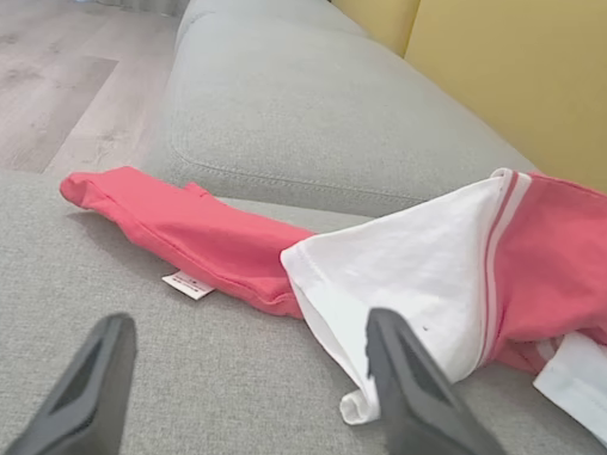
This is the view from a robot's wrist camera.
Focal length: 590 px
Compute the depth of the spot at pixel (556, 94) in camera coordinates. 95.4 centimeters
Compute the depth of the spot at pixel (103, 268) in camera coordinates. 34.1 centimeters
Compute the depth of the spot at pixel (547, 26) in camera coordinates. 101.9 centimeters
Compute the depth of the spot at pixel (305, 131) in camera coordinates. 73.6 centimeters
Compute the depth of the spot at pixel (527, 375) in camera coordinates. 32.7 centimeters
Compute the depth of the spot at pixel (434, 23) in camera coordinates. 150.4 centimeters
